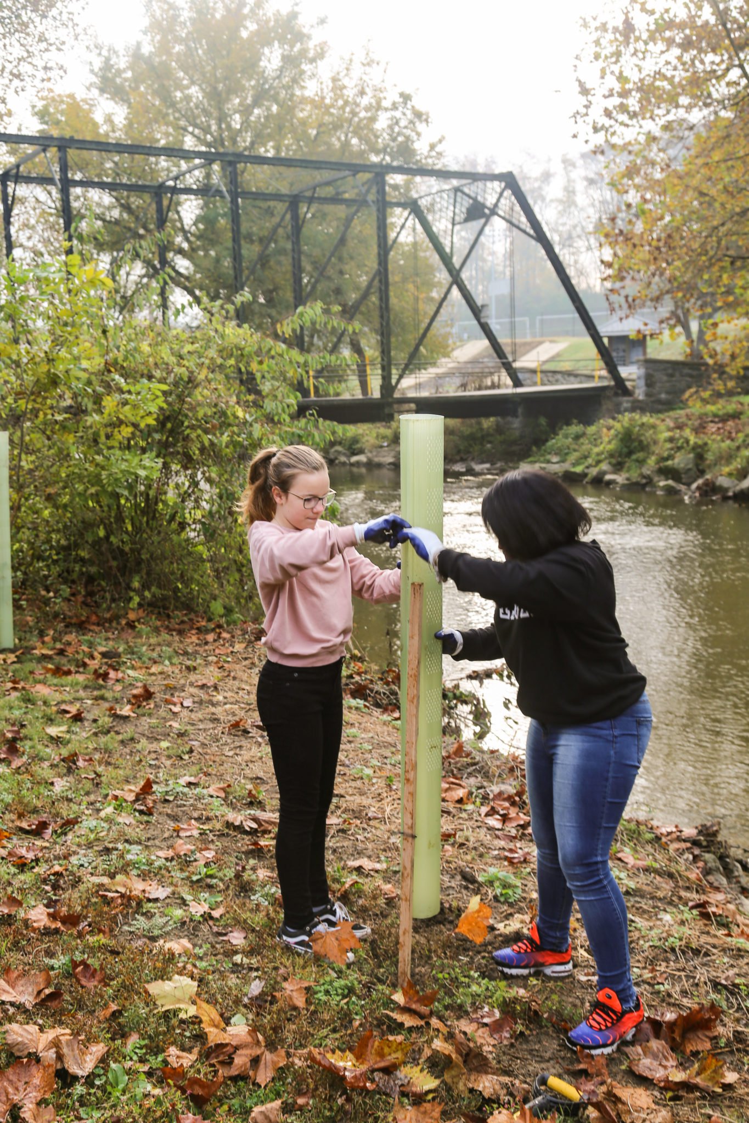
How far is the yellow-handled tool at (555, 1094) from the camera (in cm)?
241.0
